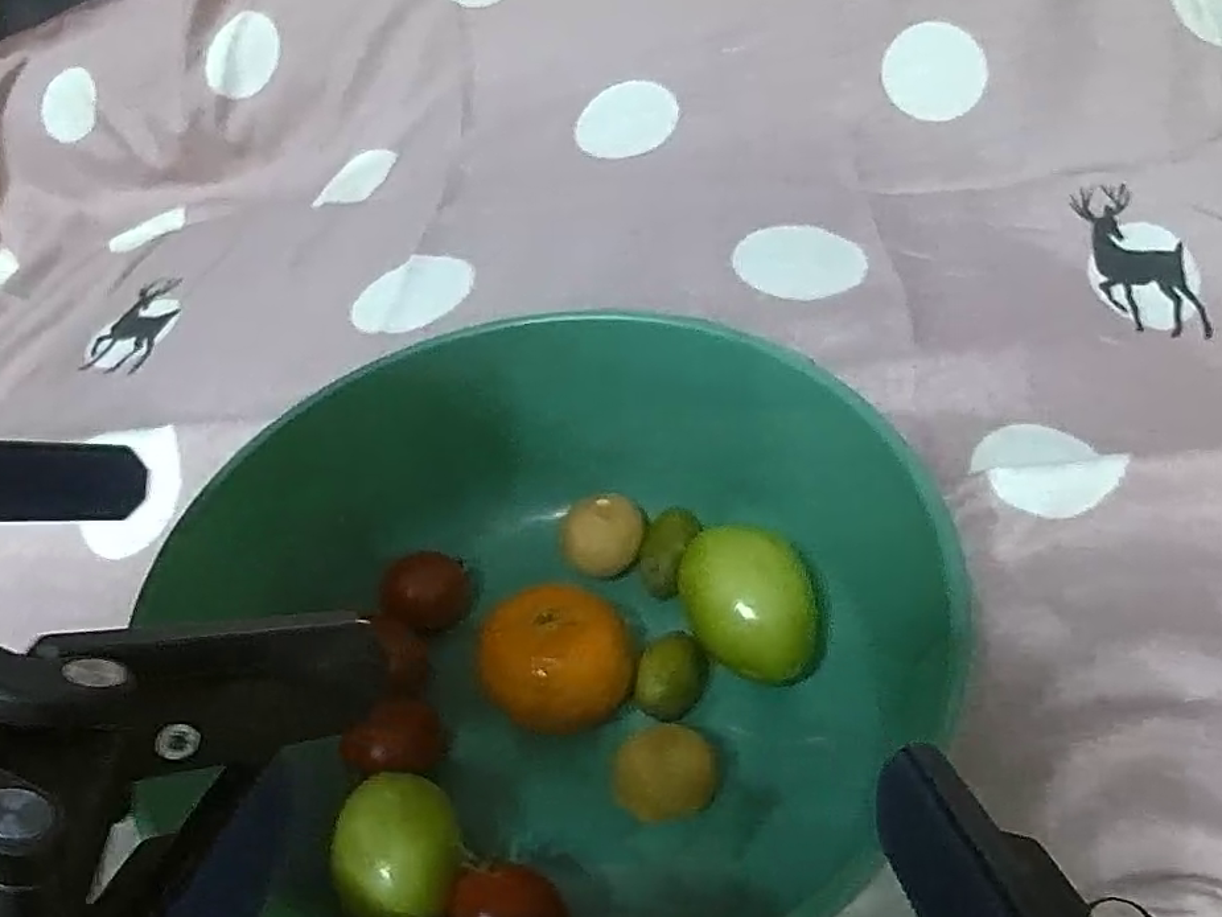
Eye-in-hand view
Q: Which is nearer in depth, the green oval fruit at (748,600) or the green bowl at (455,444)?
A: the green oval fruit
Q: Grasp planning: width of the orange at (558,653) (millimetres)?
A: 44 mm
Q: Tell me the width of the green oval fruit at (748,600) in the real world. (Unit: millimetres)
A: 38 mm
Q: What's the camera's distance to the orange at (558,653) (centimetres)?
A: 21.6 cm
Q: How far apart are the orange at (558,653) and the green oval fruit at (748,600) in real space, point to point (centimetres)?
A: 5.5 cm
